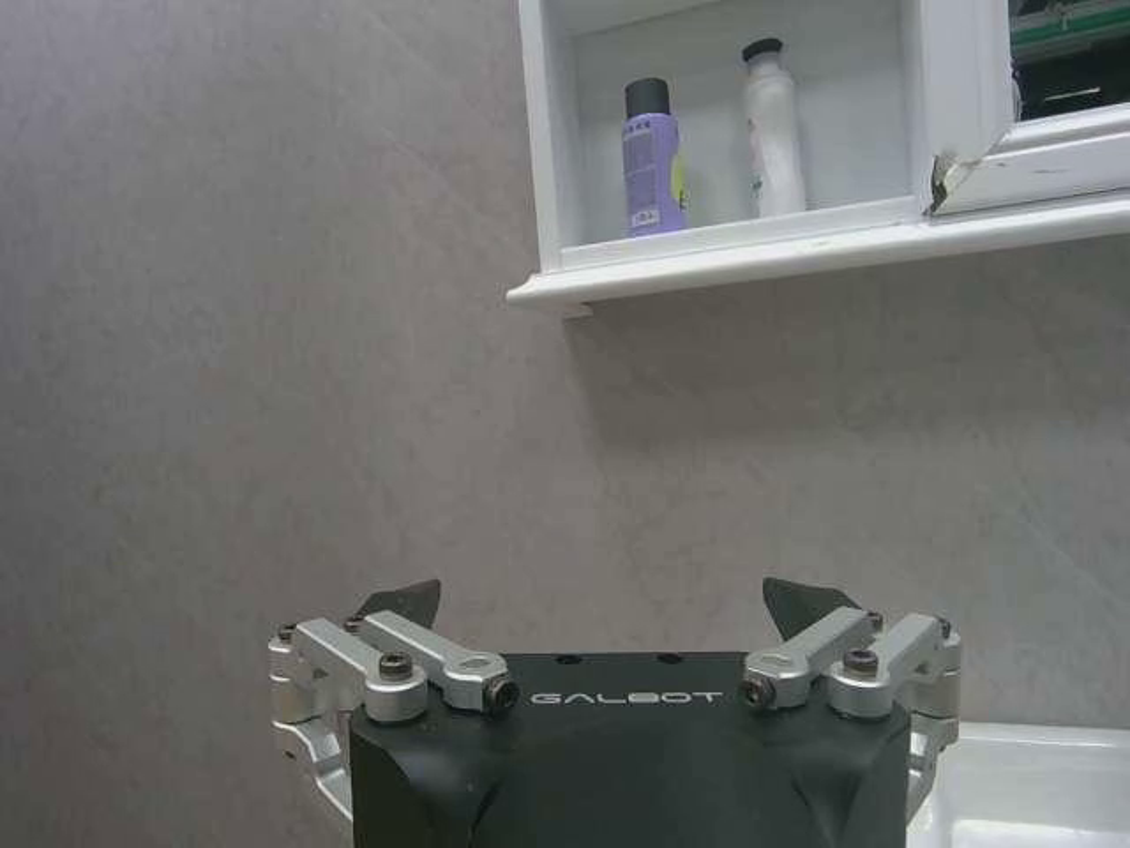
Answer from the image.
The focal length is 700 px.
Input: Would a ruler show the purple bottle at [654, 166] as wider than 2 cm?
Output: yes
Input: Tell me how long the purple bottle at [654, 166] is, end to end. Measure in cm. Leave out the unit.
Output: 11.3
